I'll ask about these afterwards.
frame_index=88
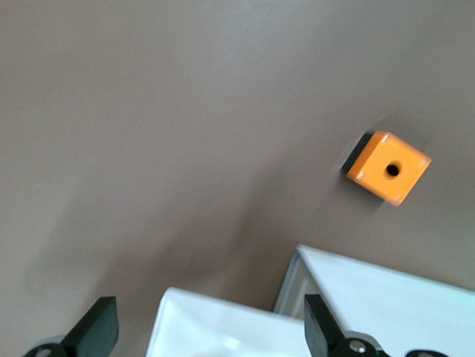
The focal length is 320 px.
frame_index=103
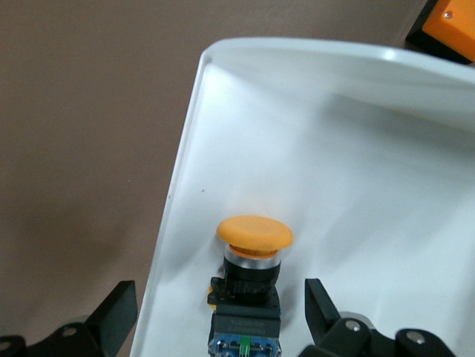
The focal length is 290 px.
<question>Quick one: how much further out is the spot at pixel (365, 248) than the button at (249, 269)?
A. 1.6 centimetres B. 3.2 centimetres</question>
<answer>B</answer>
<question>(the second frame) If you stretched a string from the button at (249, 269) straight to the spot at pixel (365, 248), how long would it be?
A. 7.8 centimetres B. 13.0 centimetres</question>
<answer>A</answer>
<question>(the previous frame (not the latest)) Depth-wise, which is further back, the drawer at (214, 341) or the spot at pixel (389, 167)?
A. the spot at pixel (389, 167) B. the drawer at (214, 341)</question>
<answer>A</answer>
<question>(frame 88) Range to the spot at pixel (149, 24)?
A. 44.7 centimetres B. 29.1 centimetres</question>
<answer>A</answer>
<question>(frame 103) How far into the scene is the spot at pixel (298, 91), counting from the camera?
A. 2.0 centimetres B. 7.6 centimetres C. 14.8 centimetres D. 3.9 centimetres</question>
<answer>C</answer>
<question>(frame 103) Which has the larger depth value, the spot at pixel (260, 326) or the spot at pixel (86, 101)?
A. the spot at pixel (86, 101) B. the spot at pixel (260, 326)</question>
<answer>A</answer>
